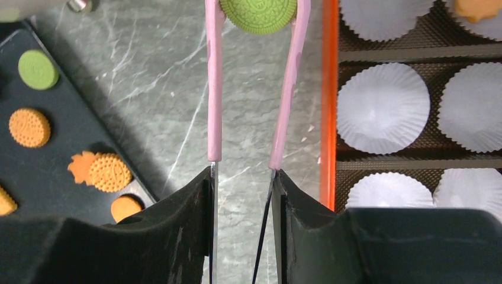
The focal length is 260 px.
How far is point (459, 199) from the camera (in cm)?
28.5
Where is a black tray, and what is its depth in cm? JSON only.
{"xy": [37, 183], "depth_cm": 34.0}
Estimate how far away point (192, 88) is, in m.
0.30
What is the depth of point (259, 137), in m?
0.30
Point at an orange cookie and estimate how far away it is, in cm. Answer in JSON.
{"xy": [28, 123], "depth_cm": 30.8}
